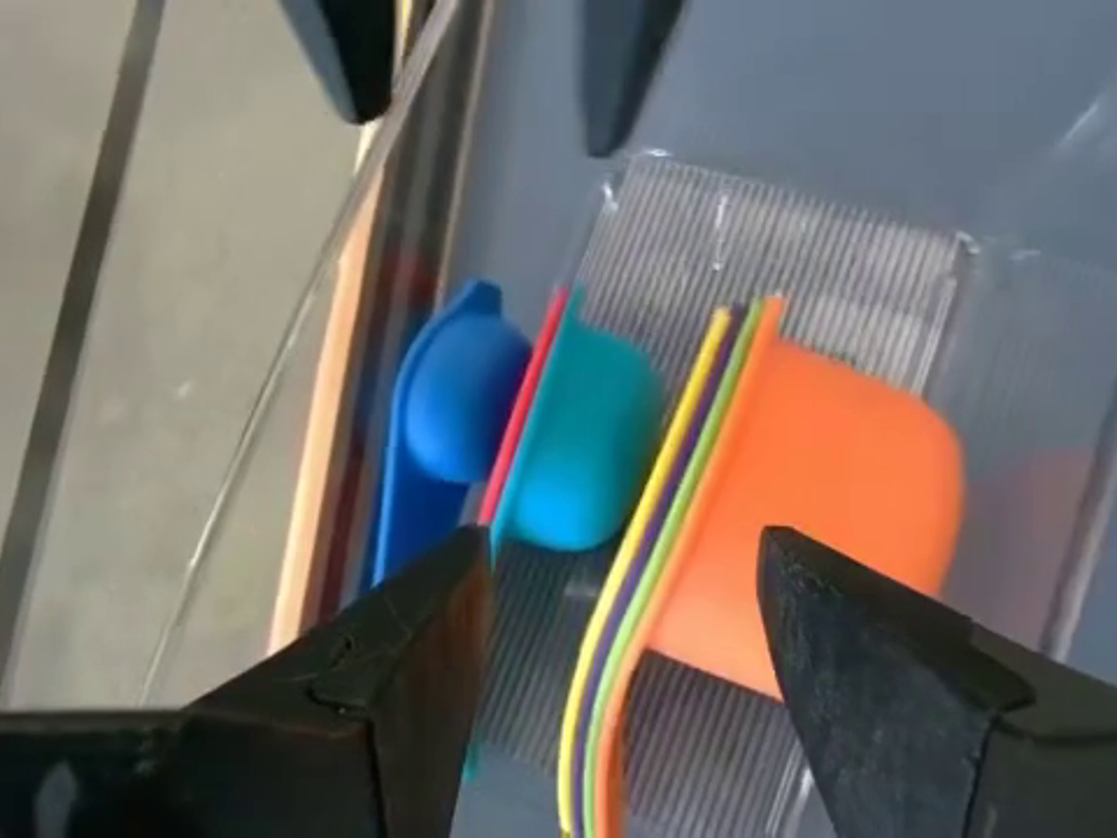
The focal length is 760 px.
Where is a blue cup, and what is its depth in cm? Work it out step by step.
Position in the image: (447, 408)
Edge pixels: (392, 420), (494, 454)
Apparent size = √((494 − 392)² + (454 − 420)²) = 108 px
Physical size ≈ 2.9 cm
Distance from the camera = focal length × physical size / apparent size = 760 × 2.9 / 108 = 20.4 cm
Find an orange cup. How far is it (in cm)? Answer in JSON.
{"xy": [829, 503], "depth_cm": 17.1}
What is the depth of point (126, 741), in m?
0.035
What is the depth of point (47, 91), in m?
1.437
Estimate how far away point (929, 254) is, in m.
0.229
